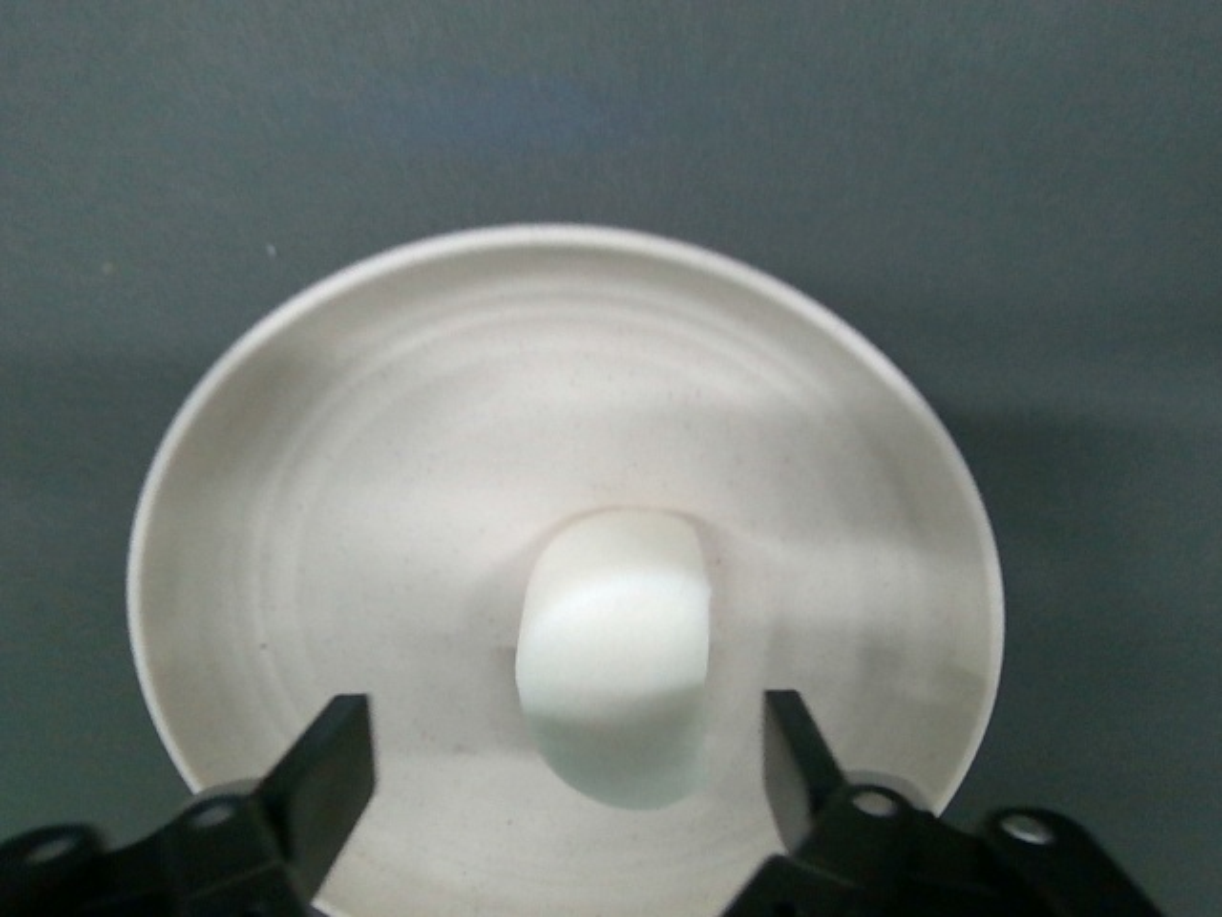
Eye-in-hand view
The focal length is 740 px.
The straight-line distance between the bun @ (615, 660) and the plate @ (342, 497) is 0.079m.
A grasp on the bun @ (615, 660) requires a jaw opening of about 0.041m.
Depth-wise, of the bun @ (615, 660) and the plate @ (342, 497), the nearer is the bun.
